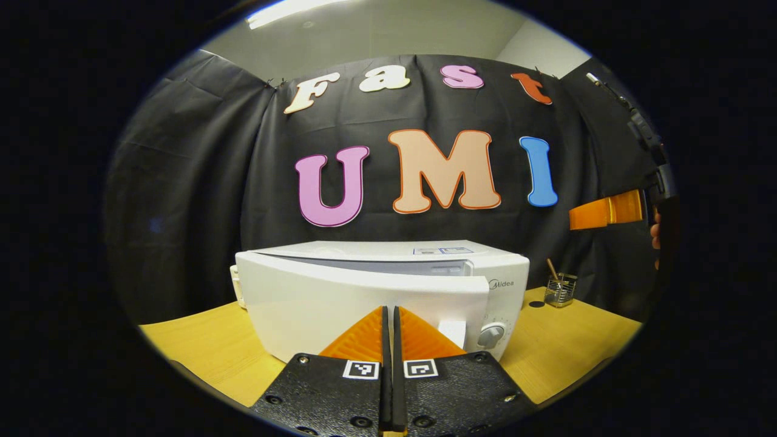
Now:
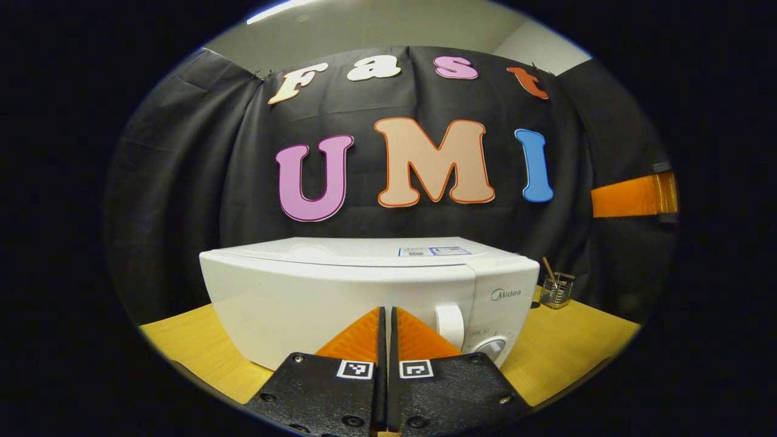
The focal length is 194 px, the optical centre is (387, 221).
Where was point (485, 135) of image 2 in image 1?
[492, 143]
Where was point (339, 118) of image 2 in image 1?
[354, 129]
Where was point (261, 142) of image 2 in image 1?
[279, 150]
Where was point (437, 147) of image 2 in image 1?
[446, 157]
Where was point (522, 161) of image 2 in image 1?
[527, 167]
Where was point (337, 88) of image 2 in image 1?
[351, 100]
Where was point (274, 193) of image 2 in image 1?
[294, 200]
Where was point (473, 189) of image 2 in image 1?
[481, 195]
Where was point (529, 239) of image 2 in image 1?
[534, 242]
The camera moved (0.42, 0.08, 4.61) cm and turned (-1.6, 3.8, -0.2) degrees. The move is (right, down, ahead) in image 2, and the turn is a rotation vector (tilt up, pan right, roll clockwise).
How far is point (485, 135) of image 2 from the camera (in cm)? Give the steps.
In image 1: (492, 143)
Lens distortion: too large to triangulate
Estimated depth ≈ 47.7 cm
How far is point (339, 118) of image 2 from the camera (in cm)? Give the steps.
In image 1: (354, 129)
Lens distortion: too large to triangulate
Estimated depth ≈ 53.2 cm
